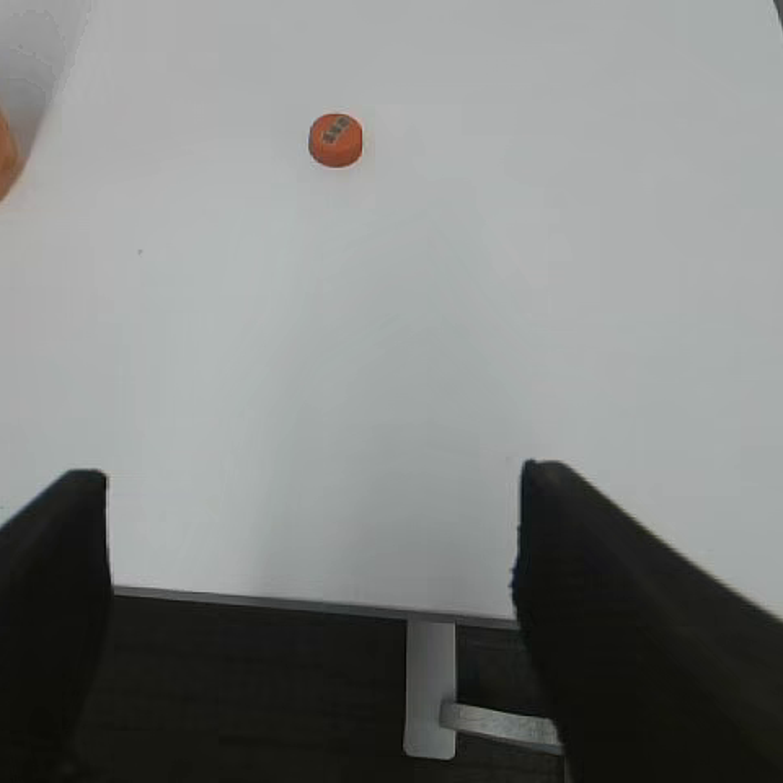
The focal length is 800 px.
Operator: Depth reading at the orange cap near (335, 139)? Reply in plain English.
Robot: 42.8 centimeters or so.
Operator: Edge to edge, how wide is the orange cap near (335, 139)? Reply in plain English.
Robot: About 2.8 centimeters, judging by the image.
